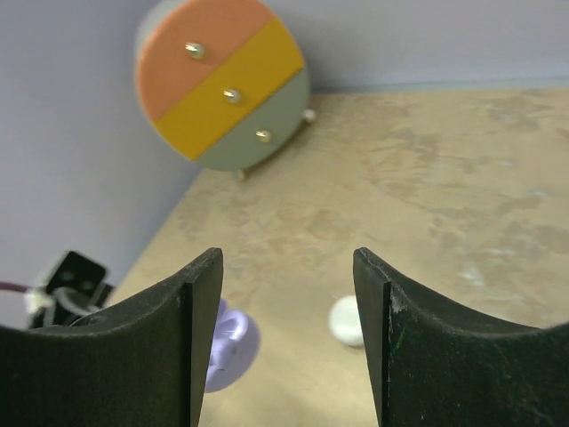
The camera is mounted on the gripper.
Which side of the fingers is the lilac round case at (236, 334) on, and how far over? left: 29 millimetres
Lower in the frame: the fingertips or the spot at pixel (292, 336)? the spot at pixel (292, 336)
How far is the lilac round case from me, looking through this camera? 191 millimetres
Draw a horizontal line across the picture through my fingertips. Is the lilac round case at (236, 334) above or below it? below
